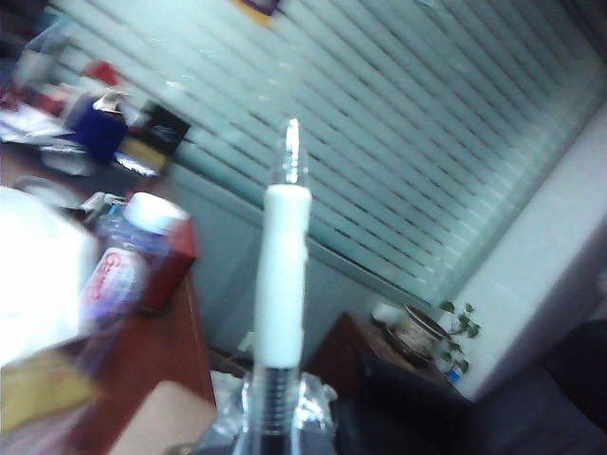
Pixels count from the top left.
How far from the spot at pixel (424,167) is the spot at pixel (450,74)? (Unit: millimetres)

315 mm

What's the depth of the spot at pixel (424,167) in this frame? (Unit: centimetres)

153.0 cm

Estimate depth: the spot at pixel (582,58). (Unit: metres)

1.531 m

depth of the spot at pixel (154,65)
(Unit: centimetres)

113.4 cm

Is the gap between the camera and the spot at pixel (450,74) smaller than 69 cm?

no

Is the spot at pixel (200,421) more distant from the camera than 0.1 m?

yes

